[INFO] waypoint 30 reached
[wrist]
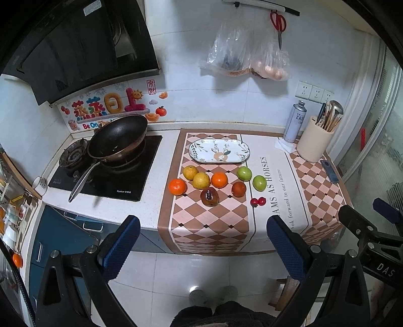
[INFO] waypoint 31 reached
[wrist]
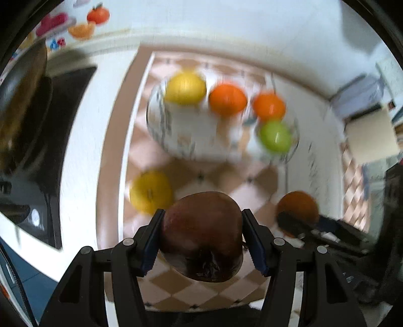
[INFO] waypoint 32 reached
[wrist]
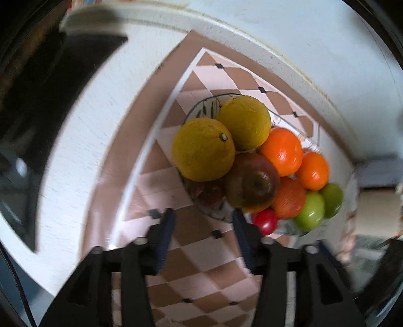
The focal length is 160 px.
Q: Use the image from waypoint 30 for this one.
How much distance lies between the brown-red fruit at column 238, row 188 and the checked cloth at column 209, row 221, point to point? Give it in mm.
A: 152 mm.
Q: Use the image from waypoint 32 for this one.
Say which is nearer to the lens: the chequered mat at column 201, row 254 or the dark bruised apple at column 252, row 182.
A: The dark bruised apple.
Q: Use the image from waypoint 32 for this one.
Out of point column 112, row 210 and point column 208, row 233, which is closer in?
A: Point column 112, row 210.
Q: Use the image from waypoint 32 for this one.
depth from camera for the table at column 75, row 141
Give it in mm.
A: 144 mm.
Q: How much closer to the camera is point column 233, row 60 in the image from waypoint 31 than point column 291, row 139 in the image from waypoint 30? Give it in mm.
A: 437 mm.
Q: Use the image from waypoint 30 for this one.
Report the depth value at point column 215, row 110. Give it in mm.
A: 739 mm.
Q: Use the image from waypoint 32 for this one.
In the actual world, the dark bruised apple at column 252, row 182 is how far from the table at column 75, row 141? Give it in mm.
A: 210 mm.
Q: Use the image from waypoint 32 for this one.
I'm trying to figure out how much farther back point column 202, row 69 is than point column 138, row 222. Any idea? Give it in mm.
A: 35 mm.
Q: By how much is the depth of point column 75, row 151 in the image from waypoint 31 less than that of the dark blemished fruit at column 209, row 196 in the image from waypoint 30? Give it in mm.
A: 279 mm.
